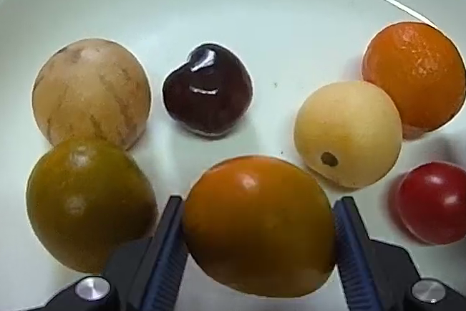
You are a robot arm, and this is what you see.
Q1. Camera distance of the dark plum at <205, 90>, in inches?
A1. Somewhere near 5.9 in.

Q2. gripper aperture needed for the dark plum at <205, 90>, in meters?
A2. roughly 0.031 m

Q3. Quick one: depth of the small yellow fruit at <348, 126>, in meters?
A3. That's 0.144 m.

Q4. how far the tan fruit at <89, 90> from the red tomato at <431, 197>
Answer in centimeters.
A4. I get 12.0 cm.

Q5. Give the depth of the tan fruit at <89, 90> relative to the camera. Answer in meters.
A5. Looks like 0.131 m.

